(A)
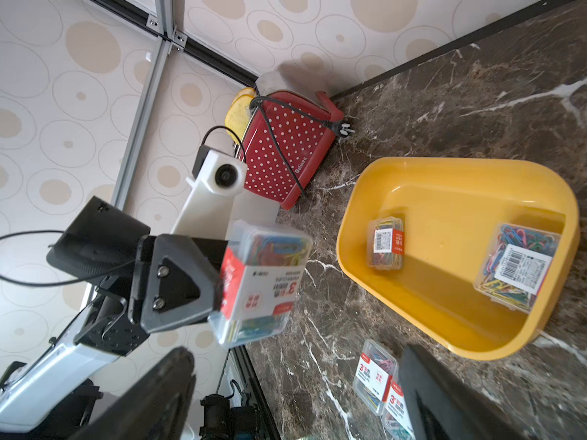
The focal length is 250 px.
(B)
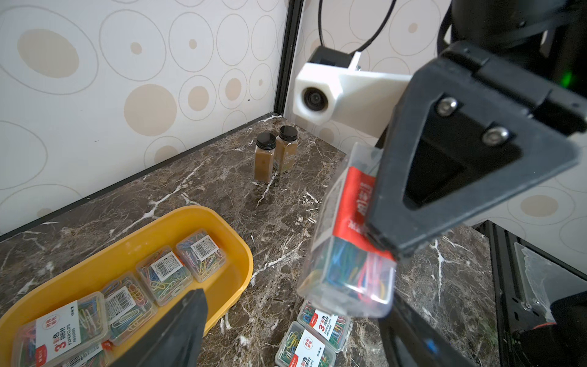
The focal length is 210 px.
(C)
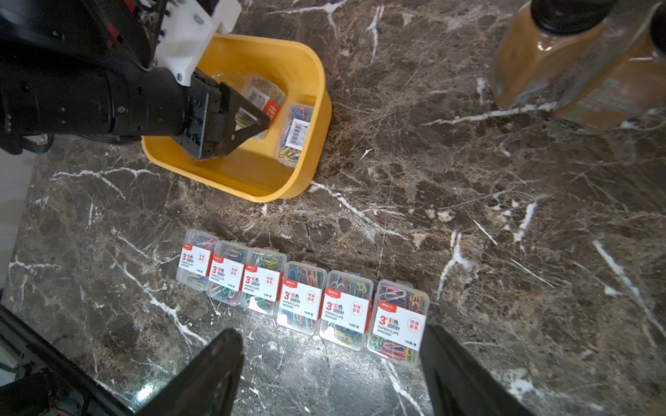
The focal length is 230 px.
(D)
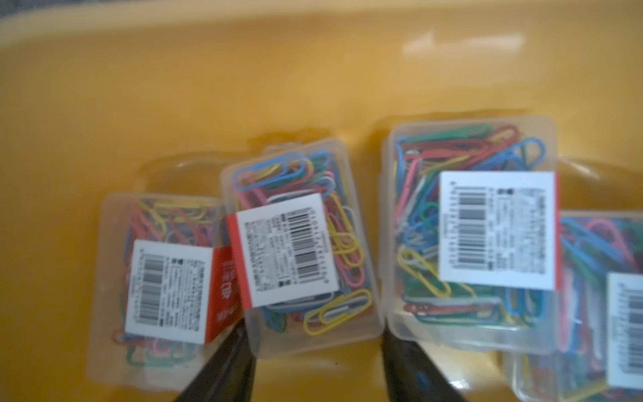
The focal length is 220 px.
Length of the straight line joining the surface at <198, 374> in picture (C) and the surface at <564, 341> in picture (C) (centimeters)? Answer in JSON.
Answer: {"value_cm": 29.6}
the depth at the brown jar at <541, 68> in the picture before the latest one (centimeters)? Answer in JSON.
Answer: {"value_cm": 17.7}
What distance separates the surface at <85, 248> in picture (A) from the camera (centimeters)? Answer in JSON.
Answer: {"value_cm": 22.0}
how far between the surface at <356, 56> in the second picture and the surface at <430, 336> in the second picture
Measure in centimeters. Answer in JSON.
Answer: {"value_cm": 15.6}
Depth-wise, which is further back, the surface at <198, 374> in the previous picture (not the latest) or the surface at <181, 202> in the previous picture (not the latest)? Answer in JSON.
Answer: {"value": "surface at <181, 202> in the previous picture (not the latest)"}
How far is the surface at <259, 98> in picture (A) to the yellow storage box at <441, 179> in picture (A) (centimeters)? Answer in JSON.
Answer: {"value_cm": 36.7}
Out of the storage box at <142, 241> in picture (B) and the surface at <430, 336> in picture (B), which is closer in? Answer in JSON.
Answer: {"value": "surface at <430, 336> in picture (B)"}
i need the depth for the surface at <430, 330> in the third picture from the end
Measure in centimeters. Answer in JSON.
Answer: {"value_cm": 6.9}
